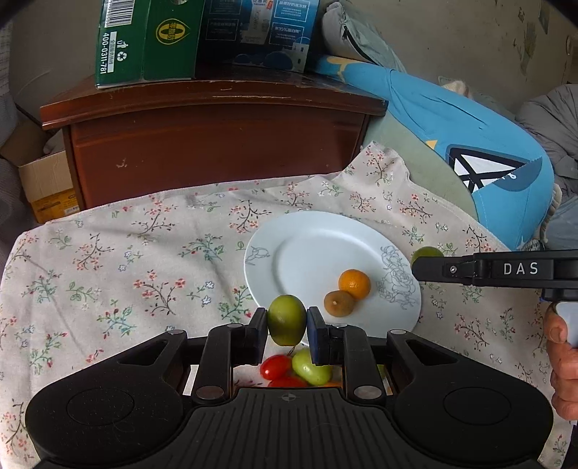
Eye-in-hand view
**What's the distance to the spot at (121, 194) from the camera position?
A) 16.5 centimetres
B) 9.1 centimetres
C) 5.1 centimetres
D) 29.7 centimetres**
D)

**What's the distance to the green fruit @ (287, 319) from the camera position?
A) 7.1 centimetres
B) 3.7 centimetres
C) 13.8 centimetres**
C)

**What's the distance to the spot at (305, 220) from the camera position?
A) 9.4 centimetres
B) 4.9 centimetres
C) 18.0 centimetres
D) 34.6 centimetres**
D)

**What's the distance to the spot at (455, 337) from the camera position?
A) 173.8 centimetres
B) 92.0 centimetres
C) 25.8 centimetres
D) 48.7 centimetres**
C)

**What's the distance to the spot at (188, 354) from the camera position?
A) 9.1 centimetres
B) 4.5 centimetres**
A)

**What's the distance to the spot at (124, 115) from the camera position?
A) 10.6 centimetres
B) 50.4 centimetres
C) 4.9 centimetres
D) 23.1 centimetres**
D)

